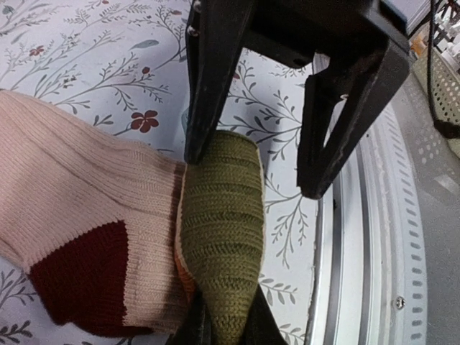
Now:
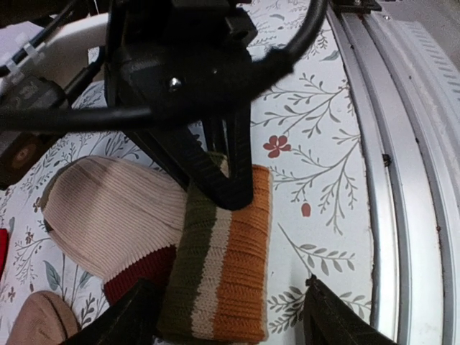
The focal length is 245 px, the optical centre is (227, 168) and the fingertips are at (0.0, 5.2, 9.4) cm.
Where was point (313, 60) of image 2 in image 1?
[290, 81]
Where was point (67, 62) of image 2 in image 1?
out of view
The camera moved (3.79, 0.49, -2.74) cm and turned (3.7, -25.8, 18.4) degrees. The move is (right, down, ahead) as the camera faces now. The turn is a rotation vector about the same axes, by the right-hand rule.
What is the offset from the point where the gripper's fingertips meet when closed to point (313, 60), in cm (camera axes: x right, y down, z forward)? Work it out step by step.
Match in image 1: (290, 81)
Lens distortion: too large to triangulate
Depth ≈ 20.4 cm
Right of the camera ≈ 8.0 cm
Down from the camera ≈ -10.2 cm
From the fingertips = (right, down, depth) - fingertips = (8.0, -10.2, 20.4) - (0.0, 5.2, 9.4) = (8.0, -15.4, 11.0) cm
Between the fingers? no
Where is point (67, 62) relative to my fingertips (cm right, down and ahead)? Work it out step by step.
Match in image 1: out of view, so can't triangulate
Depth ≈ 9.0 cm
Right of the camera ≈ -7.5 cm
Down from the camera ≈ -4.9 cm
From the fingertips = (right, down, depth) - fingertips = (-7.5, -4.9, 9.0) - (0.0, 5.2, 9.4) = (-7.5, -10.1, -0.4) cm
Between the fingers? no
